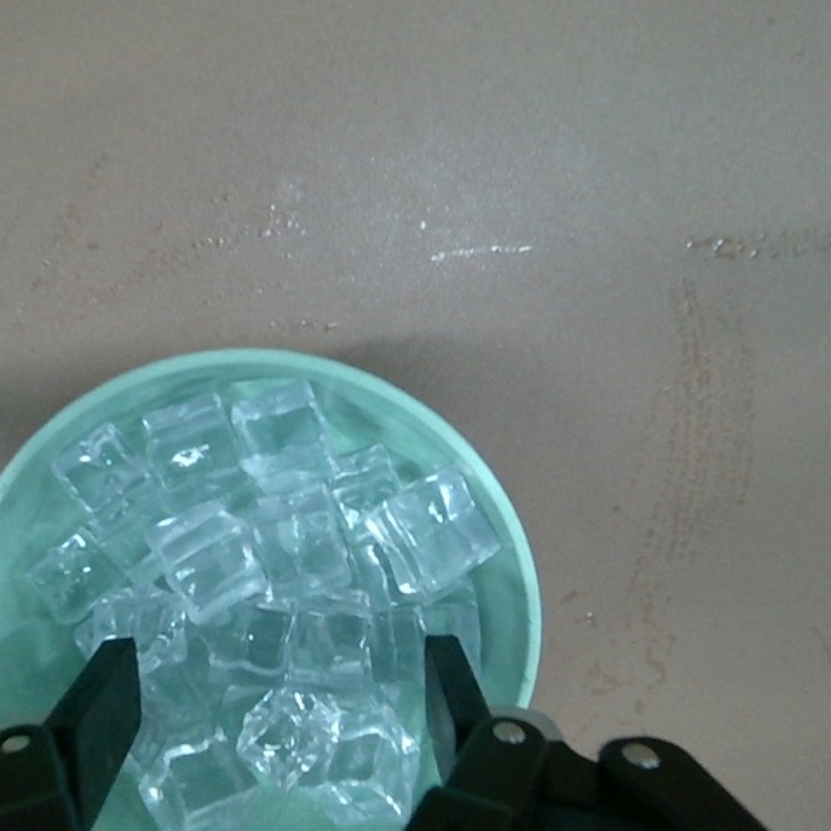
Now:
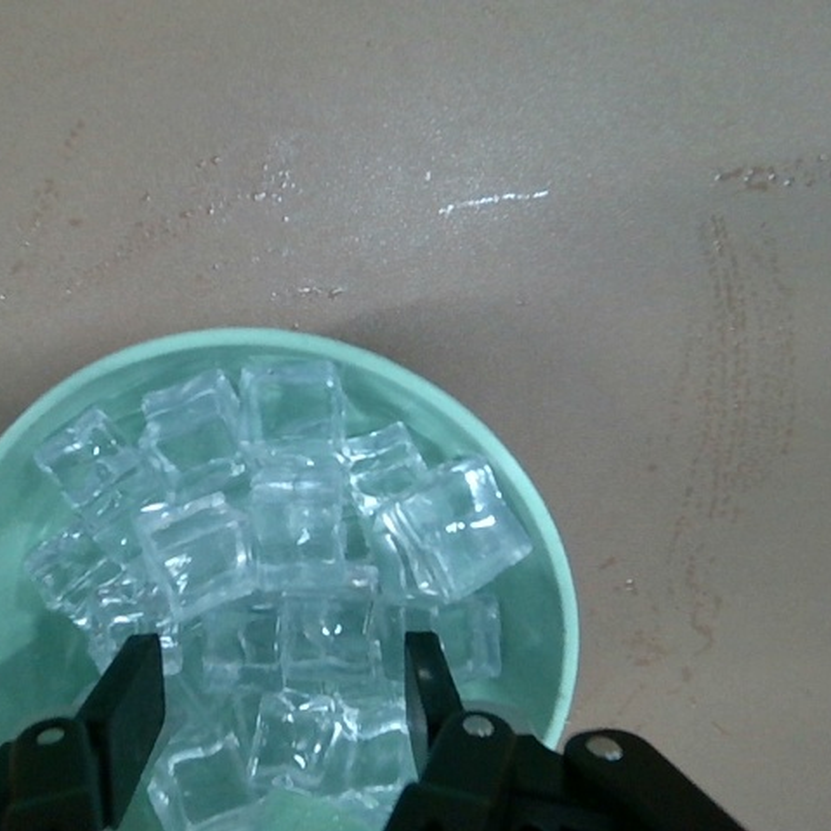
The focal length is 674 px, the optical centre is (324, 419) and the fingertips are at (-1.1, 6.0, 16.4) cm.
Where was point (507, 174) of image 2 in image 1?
[495, 228]
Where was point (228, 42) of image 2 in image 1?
[245, 91]
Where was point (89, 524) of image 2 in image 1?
[100, 528]
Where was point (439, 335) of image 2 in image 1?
[425, 372]
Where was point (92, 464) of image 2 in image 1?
[104, 473]
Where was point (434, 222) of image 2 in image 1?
[426, 268]
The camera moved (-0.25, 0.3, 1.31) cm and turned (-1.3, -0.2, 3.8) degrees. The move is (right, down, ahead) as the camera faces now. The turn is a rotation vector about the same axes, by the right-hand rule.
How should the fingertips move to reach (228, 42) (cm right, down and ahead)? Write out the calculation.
Match in image 1: (245, 91)
Lens distortion: small
With the camera's turn undone = (245, 91) rotated by (1.3, 0.2, -3.8) degrees = (224, 78)
Shift in y = 78 - 42 = 36 px
Pixels from centre = 78 - 419 = -341 px
Depth = (focal length * move down - pixels from centre * move ahead) / shift = (674 * 0.3 - (-341) * 1.31) / 36 = (202.2 - (-446.71)) / 36 = 648.91 / 36 = 18.0 cm
Right of the camera = (x - centre x) * depth / focal length = (228 - 324) * 18.0 / 674 = -2.6 cm
Down from the camera = (y - centre y) * depth / focal length = (42 - 419) * 18.0 / 674 = -10.1 cm
Offset = (right, down, depth) - fingertips = (-2.6, -10.1, 18.0) - (-1.1, 6.0, 16.4) = (-1.5, -16.1, 1.6) cm
If I closed now, would that point be between the fingertips? no
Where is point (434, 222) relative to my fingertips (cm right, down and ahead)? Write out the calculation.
Match in image 1: (426, 268)
Lens distortion: small
With the camera's turn undone = (426, 268) rotated by (1.3, 0.2, -3.8) degrees = (418, 245)
Shift in y = 245 - 222 = 23 px
Pixels from centre = 245 - 419 = -174 px
Depth = (focal length * move down - pixels from centre * move ahead) / shift = (674 * 0.3 - (-174) * 1.31) / 23 = (202.2 - (-227.94)) / 23 = 430.14 / 23 = 18.7 cm
Right of the camera = (x - centre x) * depth / focal length = (434 - 324) * 18.7 / 674 = 3.1 cm
Down from the camera = (y - centre y) * depth / focal length = (222 - 419) * 18.7 / 674 = -5.5 cm
Offset = (right, down, depth) - fingertips = (3.1, -5.5, 18.7) - (-1.1, 6.0, 16.4) = (4.2, -11.5, 2.3) cm
If I closed now, would that point be between the fingertips? no
